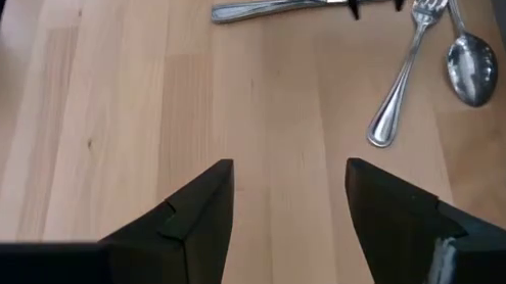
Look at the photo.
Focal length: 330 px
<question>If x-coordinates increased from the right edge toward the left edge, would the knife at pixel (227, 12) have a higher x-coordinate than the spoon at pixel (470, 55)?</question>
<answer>Yes.</answer>
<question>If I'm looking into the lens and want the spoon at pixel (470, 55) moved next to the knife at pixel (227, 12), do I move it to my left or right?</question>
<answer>Right.</answer>
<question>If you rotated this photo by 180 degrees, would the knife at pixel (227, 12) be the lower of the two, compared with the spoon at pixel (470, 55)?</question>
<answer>Yes.</answer>
